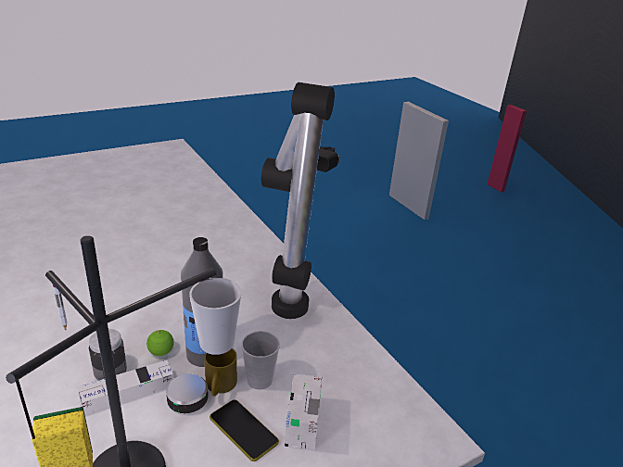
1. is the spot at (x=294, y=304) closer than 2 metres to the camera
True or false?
True.
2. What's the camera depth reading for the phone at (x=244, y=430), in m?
1.100
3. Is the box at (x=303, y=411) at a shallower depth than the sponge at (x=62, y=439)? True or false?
False.
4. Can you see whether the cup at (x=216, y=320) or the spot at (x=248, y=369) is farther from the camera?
spot at (x=248, y=369)
